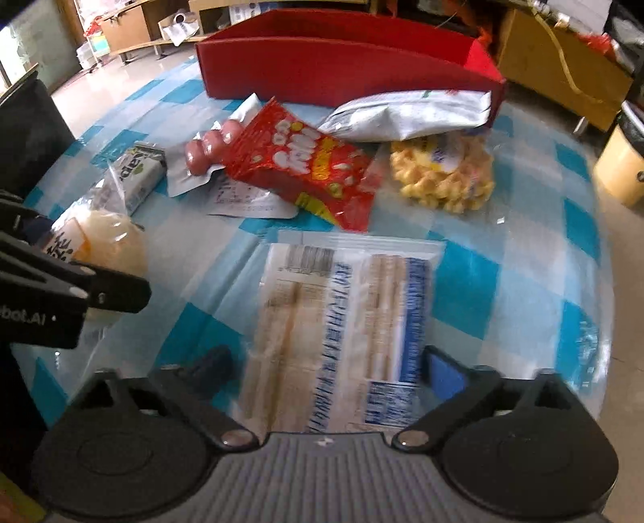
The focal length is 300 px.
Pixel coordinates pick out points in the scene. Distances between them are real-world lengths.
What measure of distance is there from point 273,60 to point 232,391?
0.259 metres

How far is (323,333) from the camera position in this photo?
13.2 centimetres

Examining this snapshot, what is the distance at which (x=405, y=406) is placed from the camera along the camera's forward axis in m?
0.117

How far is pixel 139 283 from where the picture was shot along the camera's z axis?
12.1 centimetres

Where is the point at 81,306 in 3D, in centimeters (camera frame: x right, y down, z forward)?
(-7.8, 0.9, 7.4)

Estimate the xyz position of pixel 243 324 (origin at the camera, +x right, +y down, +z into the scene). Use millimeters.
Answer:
(-44, 24, 159)

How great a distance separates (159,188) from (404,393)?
0.221 metres

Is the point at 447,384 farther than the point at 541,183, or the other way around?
the point at 541,183

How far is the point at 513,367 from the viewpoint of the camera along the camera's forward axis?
14.3 centimetres

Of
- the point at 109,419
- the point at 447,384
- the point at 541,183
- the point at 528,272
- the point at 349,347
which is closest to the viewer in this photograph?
the point at 109,419

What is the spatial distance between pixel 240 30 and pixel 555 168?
374 mm

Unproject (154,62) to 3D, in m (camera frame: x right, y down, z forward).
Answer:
(-0.867, -1.116, 1.046)

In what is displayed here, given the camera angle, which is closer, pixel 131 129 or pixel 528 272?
pixel 528 272

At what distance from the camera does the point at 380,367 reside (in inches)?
4.85

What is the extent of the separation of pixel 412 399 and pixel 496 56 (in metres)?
1.032

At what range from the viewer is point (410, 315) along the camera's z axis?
0.130 m

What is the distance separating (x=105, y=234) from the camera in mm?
114

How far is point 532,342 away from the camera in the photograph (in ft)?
0.488

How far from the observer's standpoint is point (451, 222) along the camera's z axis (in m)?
0.186

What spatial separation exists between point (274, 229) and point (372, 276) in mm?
77

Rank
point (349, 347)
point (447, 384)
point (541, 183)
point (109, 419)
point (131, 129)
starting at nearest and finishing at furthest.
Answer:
point (109, 419)
point (447, 384)
point (349, 347)
point (541, 183)
point (131, 129)

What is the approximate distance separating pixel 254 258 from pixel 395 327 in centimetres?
9.3

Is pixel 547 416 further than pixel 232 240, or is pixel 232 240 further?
pixel 232 240
